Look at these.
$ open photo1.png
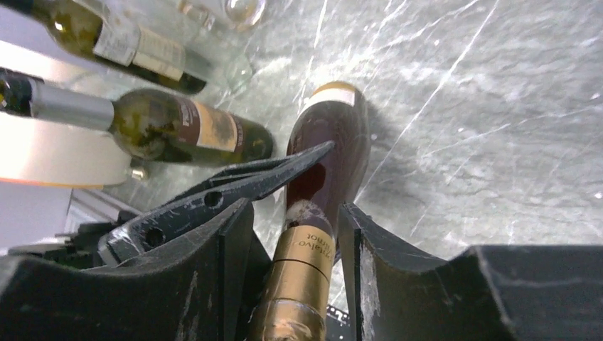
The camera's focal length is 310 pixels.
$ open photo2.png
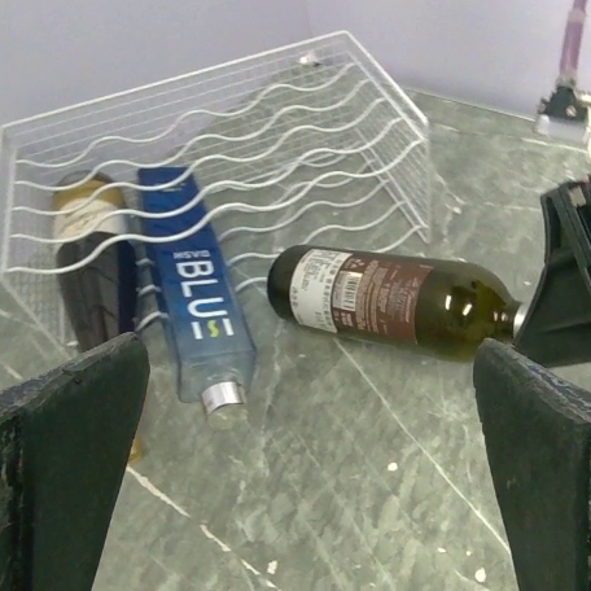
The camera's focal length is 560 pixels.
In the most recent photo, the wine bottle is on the right.
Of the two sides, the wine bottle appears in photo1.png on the left.
